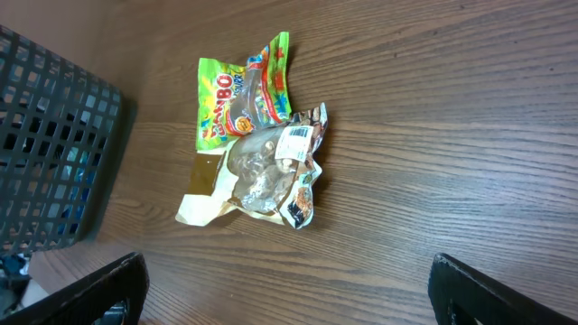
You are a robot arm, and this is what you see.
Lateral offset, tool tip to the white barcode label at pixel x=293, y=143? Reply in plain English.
Just about 0.8 centimeters right.
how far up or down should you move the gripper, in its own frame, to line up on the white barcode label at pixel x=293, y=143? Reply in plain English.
Shift 5.6 centimeters down.
